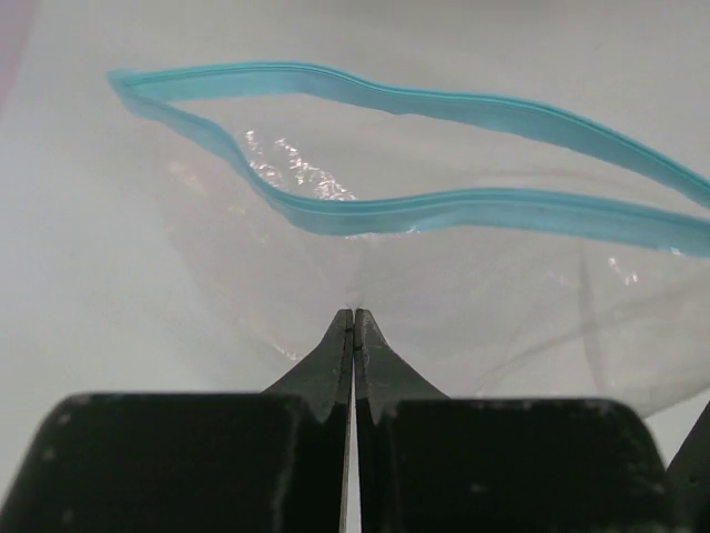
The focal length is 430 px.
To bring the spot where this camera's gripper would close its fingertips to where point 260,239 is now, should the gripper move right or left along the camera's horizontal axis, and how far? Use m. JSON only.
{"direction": "left", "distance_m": 0.084}

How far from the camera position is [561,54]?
0.996 ft

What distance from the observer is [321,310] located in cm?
35.6

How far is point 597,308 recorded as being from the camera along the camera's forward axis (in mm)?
295

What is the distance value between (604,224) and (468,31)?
17.4 cm

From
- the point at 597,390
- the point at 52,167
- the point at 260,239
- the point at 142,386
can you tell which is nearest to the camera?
the point at 597,390

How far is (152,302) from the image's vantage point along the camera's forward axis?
41.0cm

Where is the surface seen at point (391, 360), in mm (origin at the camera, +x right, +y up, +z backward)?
(7, -21, -100)

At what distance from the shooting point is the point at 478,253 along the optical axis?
32.0 centimetres

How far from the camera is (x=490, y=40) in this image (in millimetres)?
319

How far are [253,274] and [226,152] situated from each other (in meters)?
0.113

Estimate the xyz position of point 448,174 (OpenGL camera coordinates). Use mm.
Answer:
(68, 72, -326)

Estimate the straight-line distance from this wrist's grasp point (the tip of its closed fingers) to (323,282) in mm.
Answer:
209

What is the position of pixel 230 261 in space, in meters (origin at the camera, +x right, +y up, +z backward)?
(-0.114, 0.008, -0.384)

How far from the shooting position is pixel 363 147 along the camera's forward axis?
34.8cm

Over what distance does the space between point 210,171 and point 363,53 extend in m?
0.169

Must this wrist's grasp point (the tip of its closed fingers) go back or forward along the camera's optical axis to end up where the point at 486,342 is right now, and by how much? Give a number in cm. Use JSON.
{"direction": "forward", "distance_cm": 16.8}

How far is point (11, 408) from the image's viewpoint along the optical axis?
46.7 cm

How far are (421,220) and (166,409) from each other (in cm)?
31.1

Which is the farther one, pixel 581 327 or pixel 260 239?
pixel 260 239

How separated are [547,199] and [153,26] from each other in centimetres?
39.8

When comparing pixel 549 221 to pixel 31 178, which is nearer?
pixel 549 221

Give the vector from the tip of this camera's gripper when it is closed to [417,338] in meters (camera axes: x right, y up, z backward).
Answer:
(0.047, -0.034, -0.183)

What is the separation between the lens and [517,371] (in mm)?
310

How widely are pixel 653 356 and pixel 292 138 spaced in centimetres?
31.5

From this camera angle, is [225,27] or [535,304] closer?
[535,304]

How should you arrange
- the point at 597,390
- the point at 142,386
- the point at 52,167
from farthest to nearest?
the point at 52,167 > the point at 142,386 > the point at 597,390
